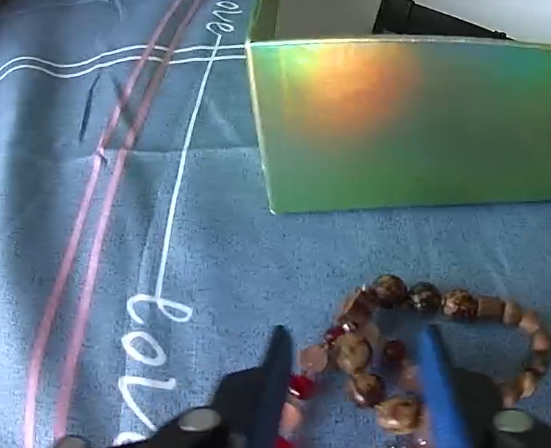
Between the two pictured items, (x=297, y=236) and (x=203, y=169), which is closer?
(x=297, y=236)

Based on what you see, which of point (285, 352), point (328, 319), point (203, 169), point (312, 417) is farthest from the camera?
point (203, 169)

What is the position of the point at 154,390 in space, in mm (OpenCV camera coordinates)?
(-41, 54, 135)

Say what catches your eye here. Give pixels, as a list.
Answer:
- brown wooden-bead bracelet [462, 315]

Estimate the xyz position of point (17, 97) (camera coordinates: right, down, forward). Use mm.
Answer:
(-177, -82, 255)

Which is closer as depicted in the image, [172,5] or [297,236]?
[297,236]

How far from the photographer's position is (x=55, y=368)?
0.465 ft

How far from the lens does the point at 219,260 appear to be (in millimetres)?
164

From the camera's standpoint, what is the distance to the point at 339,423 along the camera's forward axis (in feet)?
0.402

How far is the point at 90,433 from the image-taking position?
127 millimetres

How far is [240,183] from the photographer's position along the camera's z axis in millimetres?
187

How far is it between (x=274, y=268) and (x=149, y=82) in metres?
0.152

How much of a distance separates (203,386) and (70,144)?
0.506ft

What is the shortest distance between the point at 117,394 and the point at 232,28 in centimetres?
23.7

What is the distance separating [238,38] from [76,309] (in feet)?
0.638

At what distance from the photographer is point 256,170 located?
19.1cm

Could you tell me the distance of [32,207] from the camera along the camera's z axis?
0.193m

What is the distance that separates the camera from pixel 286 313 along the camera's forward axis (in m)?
0.148
